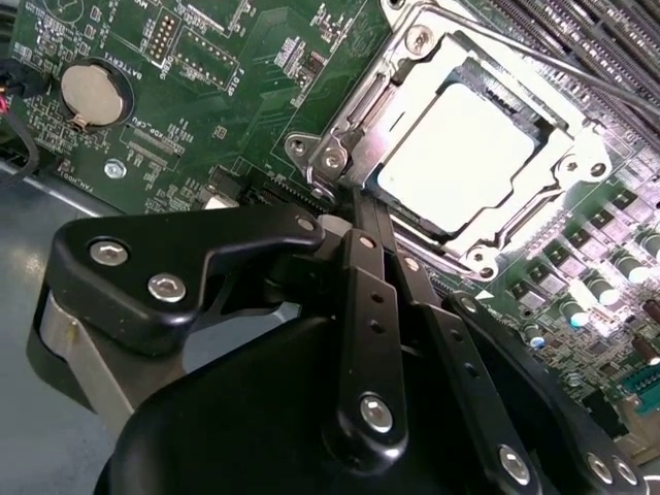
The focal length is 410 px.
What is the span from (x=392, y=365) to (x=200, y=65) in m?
0.114

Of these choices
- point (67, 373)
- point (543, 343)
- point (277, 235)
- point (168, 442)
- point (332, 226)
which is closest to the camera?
point (168, 442)

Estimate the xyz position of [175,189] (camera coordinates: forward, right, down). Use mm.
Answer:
(157, -59, -22)

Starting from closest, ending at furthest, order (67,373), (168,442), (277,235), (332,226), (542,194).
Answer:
(168,442) → (67,373) → (277,235) → (332,226) → (542,194)

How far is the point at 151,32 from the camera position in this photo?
0.425 ft

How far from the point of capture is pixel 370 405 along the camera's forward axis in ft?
0.210

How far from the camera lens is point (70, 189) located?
6.14 inches

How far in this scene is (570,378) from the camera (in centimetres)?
19.9

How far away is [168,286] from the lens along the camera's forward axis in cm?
7.3

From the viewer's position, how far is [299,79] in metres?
0.135

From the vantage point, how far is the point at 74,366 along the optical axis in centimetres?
7.3

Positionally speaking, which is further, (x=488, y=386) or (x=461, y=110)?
(x=461, y=110)

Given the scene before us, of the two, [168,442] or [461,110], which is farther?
[461,110]

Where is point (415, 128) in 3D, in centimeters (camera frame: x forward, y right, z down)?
(13.4, 2.8, -3.8)

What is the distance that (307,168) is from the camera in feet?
0.485

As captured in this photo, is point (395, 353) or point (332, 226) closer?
point (395, 353)

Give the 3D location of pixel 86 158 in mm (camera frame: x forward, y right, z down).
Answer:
(152, -91, -33)

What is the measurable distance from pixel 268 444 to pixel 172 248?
4.2 centimetres

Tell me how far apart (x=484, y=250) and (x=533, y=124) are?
49 mm

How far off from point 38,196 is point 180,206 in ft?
0.167

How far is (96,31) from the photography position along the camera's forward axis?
130mm

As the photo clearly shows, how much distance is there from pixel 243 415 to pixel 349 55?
0.113 metres

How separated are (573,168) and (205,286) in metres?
0.131
